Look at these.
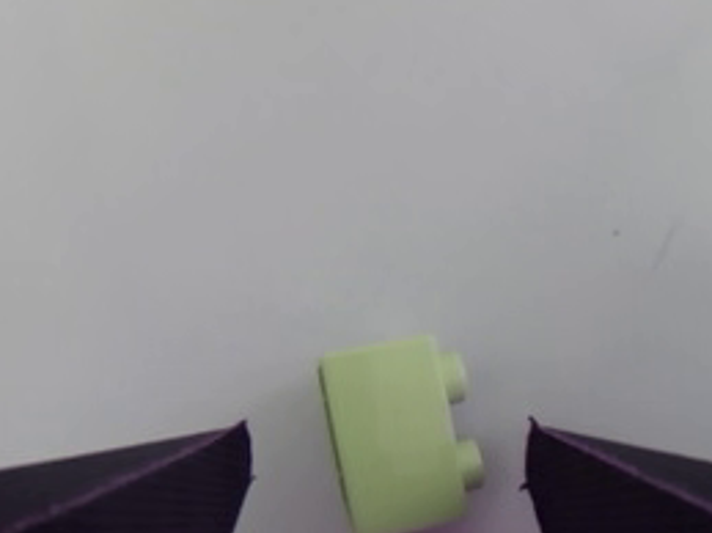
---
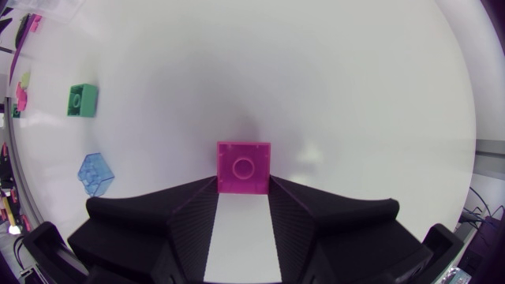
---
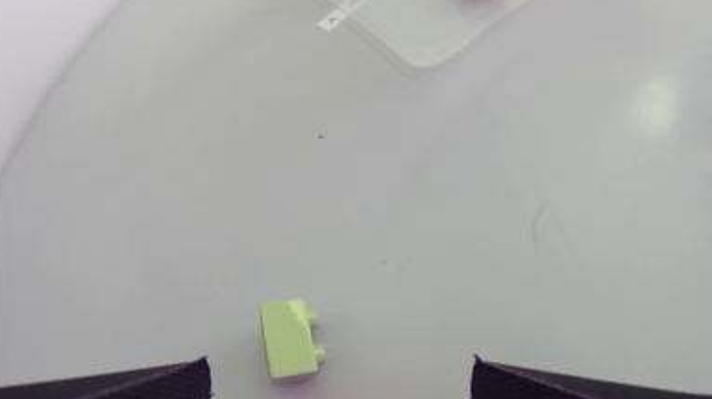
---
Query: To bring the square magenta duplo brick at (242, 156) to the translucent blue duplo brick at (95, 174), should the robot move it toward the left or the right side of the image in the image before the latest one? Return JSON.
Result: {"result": "left"}
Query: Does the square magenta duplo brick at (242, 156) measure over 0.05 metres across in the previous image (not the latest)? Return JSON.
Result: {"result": false}
